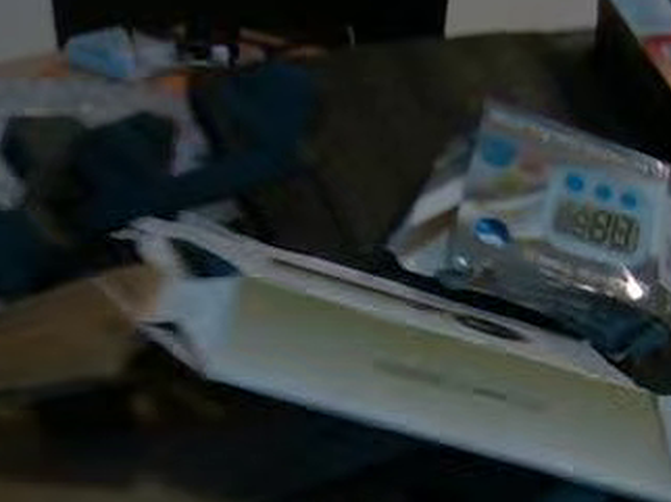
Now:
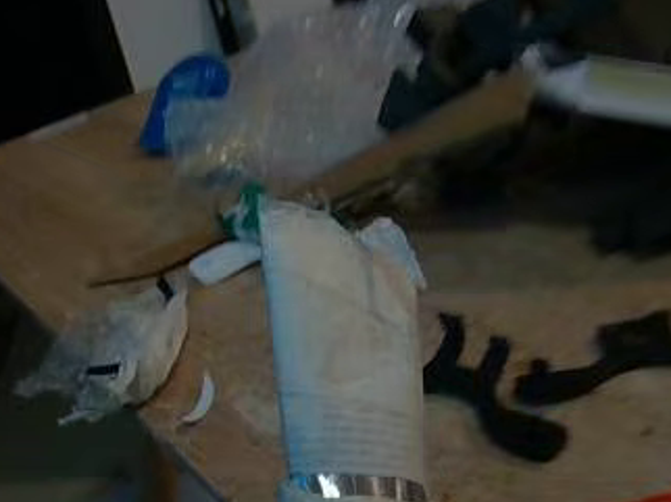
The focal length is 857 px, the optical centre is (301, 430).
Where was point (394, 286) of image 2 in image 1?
moved
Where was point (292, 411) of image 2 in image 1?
moved
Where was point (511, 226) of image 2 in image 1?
[138, 483]
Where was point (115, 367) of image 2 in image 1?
out of view
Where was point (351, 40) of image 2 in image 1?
out of view
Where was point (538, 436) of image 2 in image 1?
out of view
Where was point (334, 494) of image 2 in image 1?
out of view
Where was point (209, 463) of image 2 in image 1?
out of view
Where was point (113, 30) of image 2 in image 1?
out of view
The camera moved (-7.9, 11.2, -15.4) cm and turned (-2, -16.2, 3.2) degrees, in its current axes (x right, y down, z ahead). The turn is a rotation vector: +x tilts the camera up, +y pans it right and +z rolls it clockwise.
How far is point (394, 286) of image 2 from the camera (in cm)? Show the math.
Match in image 1: it moved, so can't triangulate
Depth by eye ≈ 11.3 cm
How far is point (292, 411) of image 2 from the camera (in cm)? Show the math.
Match in image 1: it moved, so can't triangulate
Depth by eye ≈ 10.3 cm
